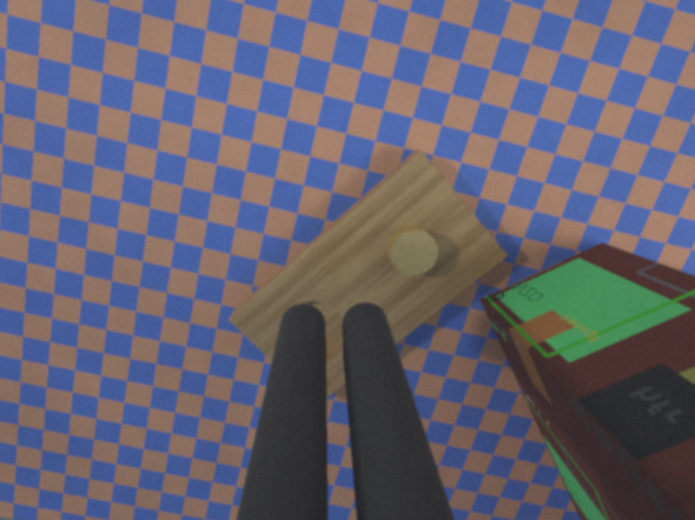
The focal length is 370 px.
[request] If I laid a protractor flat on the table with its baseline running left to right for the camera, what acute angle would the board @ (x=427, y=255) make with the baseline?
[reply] 41 degrees
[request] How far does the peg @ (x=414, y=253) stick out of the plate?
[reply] 0.3 in
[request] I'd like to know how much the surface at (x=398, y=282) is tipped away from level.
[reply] 0 degrees
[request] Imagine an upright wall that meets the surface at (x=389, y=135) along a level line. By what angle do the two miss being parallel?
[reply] 90 degrees
